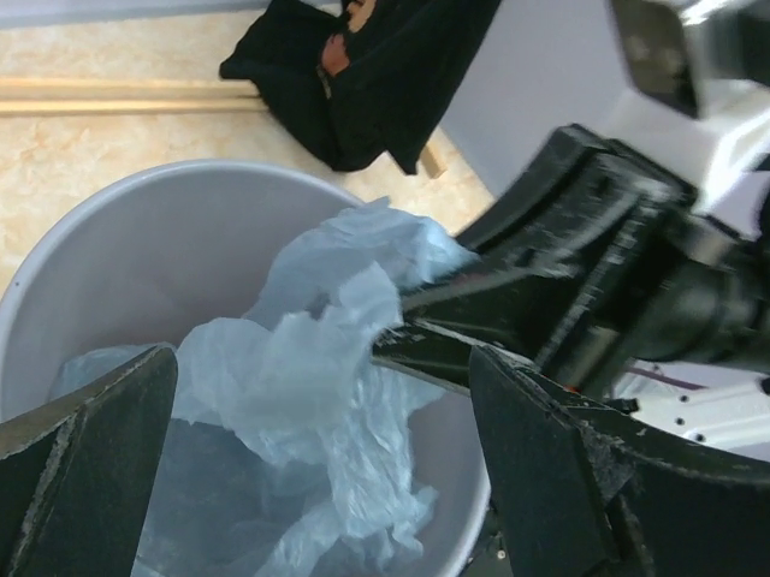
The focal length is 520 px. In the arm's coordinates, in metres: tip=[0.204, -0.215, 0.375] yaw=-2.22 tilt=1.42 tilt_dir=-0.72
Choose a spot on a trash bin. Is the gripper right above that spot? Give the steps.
Trash bin: pixel (152, 261)
Where the gripper would land: (262, 410)
Error right in the image ≈ -0.047 m
Error up in the image ≈ 0.106 m
Image right, in the arm's axes = (cos(yaw), sin(yaw)) = (cos(-2.22), sin(-2.22)) = (-0.605, -0.797)
Image up, in the arm's axes = (-sin(yaw), cos(yaw)) = (0.797, -0.605)
Move = error right · image right + error up · image up = -0.047 · (-0.605, -0.797) + 0.106 · (0.797, -0.605) = (0.113, -0.027) m
Goal = tip + move = (0.204, -0.215) + (0.113, -0.027) = (0.317, -0.242) m
Distance to move = √(0.113² + (-0.027)²) = 0.116 m
Lined up (within 0.02 m)? 0.116 ≥ 0.02, so no
